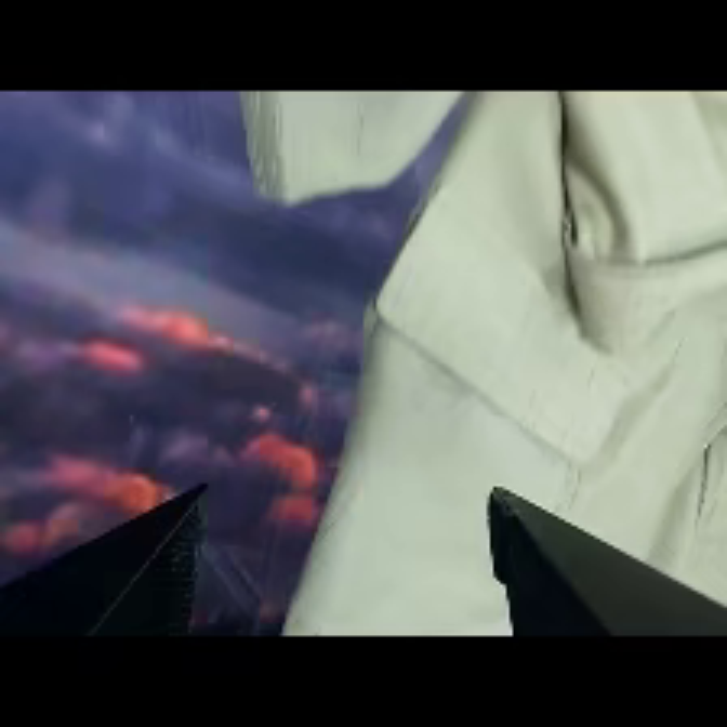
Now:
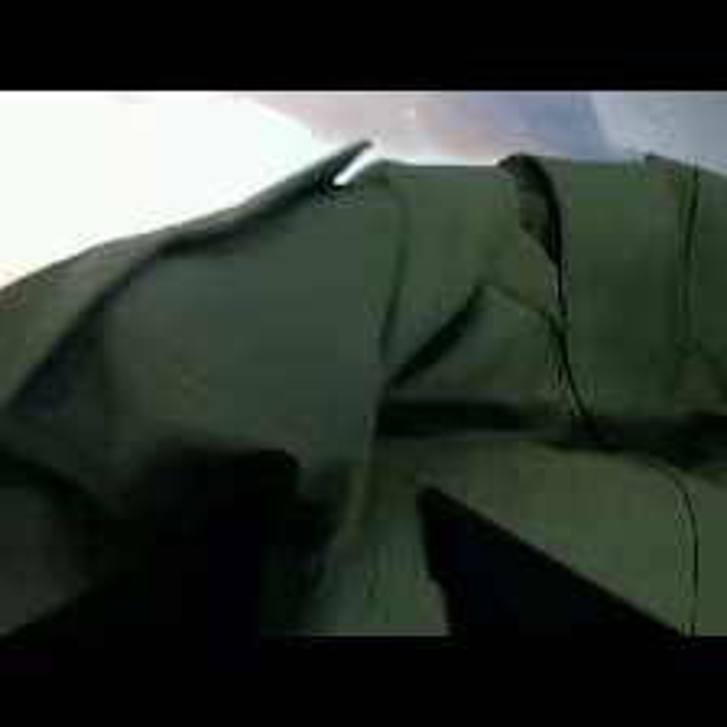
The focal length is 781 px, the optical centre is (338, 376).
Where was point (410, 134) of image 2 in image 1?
out of view
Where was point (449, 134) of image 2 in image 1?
out of view
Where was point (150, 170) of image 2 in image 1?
out of view
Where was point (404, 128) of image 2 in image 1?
out of view
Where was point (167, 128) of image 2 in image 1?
out of view
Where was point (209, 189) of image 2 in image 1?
out of view
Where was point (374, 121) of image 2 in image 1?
out of view
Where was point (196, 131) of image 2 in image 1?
out of view
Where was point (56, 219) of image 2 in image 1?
out of view
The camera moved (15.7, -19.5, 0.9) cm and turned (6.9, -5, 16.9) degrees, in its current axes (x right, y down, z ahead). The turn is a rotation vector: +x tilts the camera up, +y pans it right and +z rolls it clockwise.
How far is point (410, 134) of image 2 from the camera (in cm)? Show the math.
In image 1: out of view, so can't triangulate
Estimated depth ≈ 31.5 cm
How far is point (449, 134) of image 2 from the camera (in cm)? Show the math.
In image 1: out of view, so can't triangulate
Estimated depth ≈ 32.5 cm
